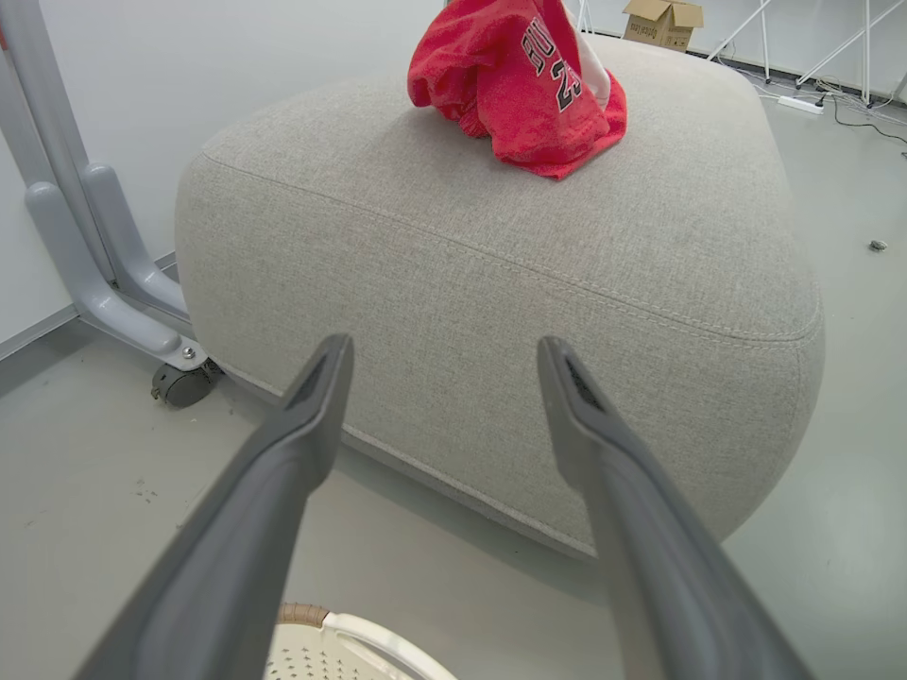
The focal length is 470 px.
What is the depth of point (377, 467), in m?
0.540
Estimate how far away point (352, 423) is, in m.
0.427
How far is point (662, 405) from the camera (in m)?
0.283
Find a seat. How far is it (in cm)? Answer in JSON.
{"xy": [488, 264], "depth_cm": 30.8}
